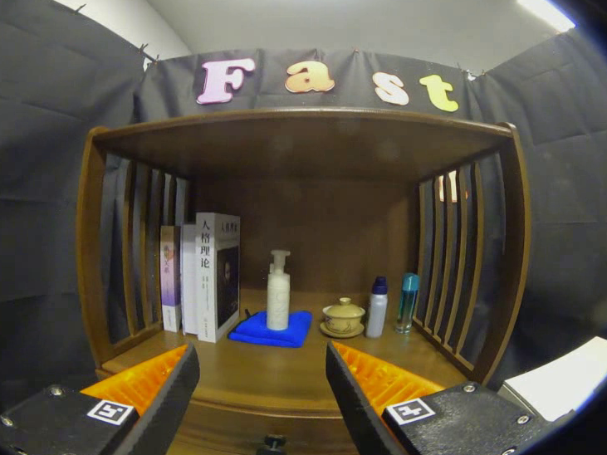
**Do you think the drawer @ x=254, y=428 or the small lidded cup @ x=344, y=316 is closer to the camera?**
the drawer

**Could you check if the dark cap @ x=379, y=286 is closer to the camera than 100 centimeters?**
yes

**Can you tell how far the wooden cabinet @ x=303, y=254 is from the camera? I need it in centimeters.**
59 centimeters

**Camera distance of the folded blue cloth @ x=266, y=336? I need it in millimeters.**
444 millimeters

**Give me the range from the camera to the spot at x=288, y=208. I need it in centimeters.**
60 centimeters

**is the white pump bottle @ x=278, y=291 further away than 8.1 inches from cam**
yes

